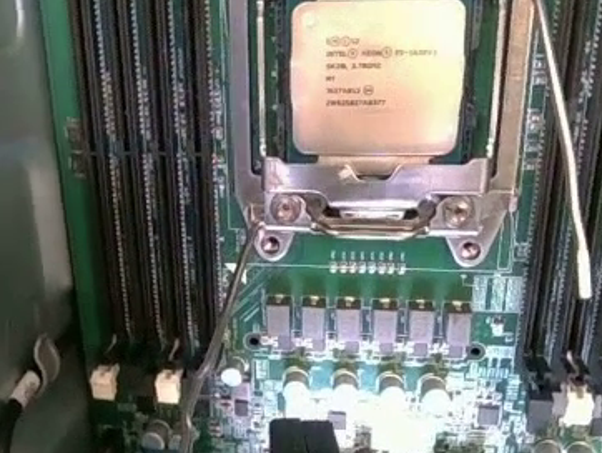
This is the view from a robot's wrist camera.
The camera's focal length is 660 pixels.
<question>How far off is the surface at (365, 92) from whoever took this picture? Report lengths in cm. Just the number.</question>
<answer>17</answer>
<question>Which one is less deep in the scene, the surface at (498, 42) or the surface at (592, 365)?</question>
<answer>surface at (498, 42)</answer>
<question>distance from camera to the surface at (599, 210)? Report lengths in cm. Just the number.</question>
<answer>18</answer>
<question>Is the camera closer to the surface at (12, 74) than to the surface at (326, 335)? True or false?</question>
<answer>True.</answer>
<question>How far is the surface at (195, 432) from where the picture was taken? Report lengths in cm. Just the number.</question>
<answer>22</answer>
<question>I want to know how far the surface at (599, 210) is from the surface at (498, 42). Report lengths in cm. Just the number.</question>
<answer>5</answer>
